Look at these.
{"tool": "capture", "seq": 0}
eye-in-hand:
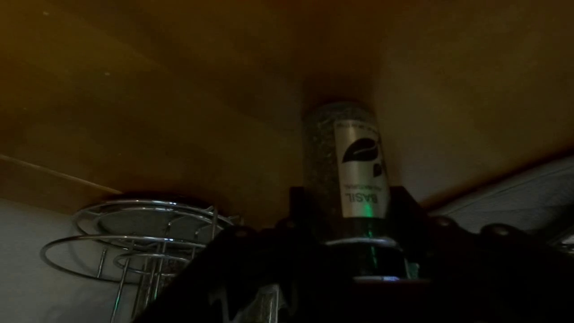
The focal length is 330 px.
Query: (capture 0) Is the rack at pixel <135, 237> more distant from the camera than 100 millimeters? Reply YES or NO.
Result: YES
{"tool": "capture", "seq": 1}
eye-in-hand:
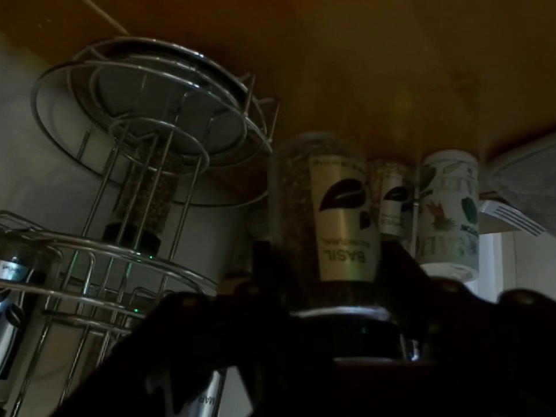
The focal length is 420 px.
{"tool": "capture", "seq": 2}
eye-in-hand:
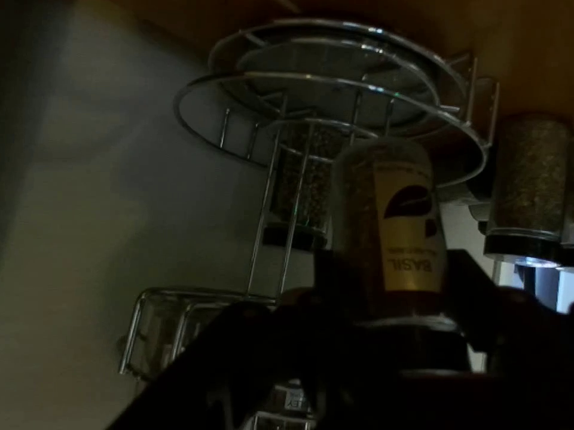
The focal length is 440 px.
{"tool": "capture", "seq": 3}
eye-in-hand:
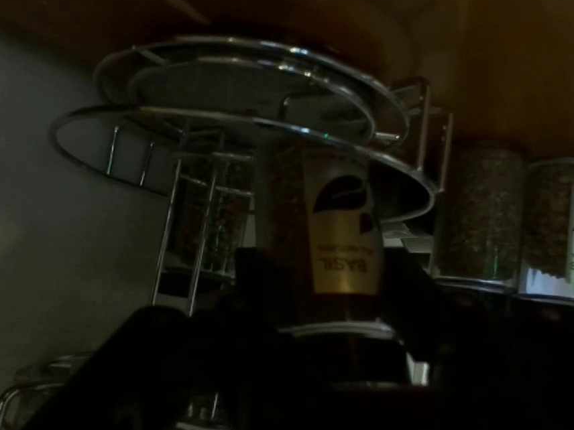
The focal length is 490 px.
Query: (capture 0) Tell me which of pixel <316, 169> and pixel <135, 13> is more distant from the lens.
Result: pixel <316, 169>
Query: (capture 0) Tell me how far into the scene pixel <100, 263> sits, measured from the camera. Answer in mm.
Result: 343 millimeters
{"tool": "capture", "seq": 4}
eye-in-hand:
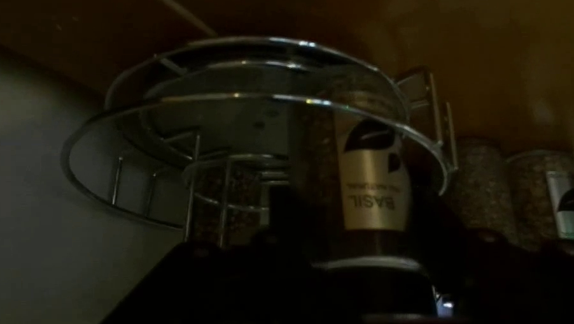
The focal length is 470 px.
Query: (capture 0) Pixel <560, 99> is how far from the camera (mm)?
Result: 167 millimeters
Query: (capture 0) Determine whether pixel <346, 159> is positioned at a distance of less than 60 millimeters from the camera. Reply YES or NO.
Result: NO
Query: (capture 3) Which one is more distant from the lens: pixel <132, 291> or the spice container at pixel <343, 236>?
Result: pixel <132, 291>
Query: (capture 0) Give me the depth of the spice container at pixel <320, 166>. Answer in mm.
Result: 154 millimeters
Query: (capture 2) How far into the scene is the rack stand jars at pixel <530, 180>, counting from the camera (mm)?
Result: 254 millimeters
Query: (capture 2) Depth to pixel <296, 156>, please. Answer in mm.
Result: 295 millimeters
